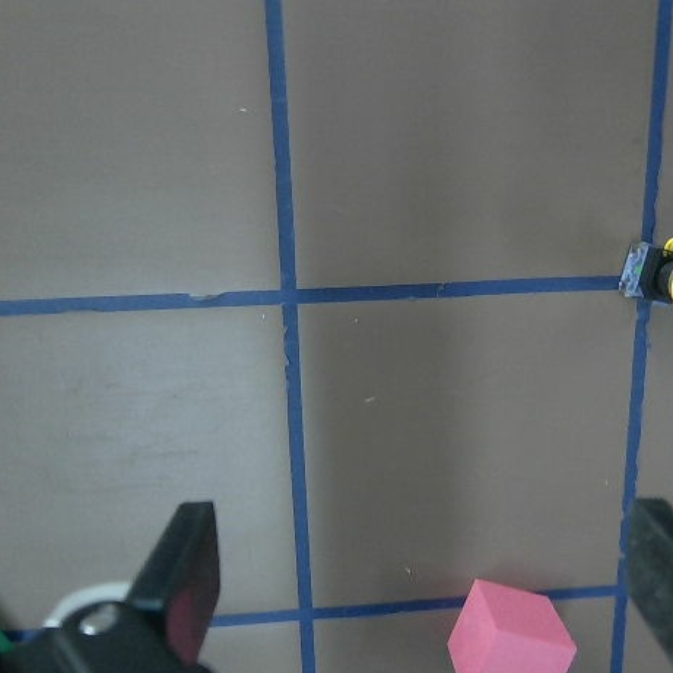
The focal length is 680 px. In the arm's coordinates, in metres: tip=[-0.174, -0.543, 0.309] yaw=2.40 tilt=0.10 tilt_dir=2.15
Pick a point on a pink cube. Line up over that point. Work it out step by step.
Pink cube: at (511, 648)
Spot straight below the gripper: (356, 305)
Offset right in the image ≈ 0.094 m
Offset up in the image ≈ -0.223 m
Image right, in the arm's axes = (cos(yaw), sin(yaw)) = (cos(2.40), sin(2.40)) = (-0.737, 0.675)
Image up, in the arm's axes = (-sin(yaw), cos(yaw)) = (-0.675, -0.737)
Move = offset right * image right + offset up * image up = 0.094 * (-0.737, 0.675) + (-0.223) * (-0.675, -0.737) = (0.081, 0.228) m
Goal = tip + move = (-0.174, -0.543) + (0.081, 0.228) = (-0.093, -0.315) m
Length of the move = sqrt(0.081^2 + 0.228^2) = 0.242 m
Lined up before moving (within 0.02 m)? 0.242 >= 0.02, so no
